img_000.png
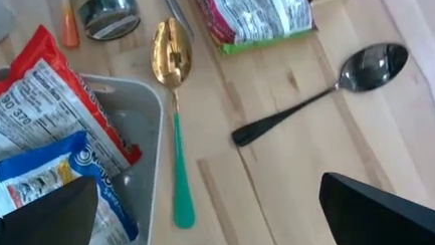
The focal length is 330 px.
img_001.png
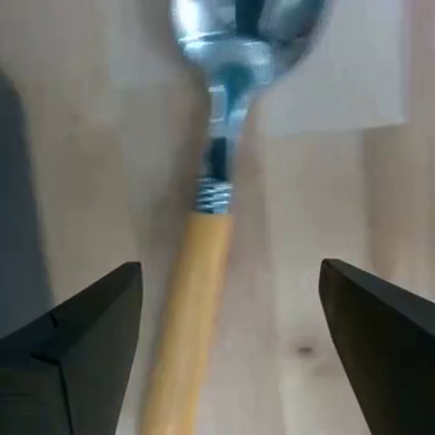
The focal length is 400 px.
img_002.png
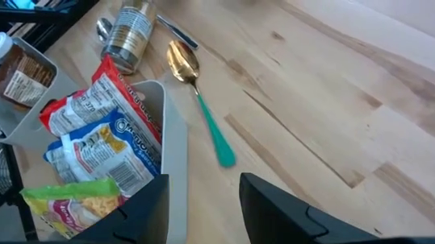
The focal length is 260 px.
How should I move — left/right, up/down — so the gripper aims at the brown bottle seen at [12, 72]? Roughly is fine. Left: 25 centimetres, up: 2 centimetres.
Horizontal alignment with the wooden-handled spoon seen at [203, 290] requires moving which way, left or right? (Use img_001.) Left.
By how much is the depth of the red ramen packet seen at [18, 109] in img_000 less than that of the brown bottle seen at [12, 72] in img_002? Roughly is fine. 15 centimetres.
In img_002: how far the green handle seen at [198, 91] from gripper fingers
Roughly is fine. 27 centimetres.
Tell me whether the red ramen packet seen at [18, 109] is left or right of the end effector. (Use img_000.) Left.
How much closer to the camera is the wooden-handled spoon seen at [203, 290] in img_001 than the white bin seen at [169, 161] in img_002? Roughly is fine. 16 centimetres.
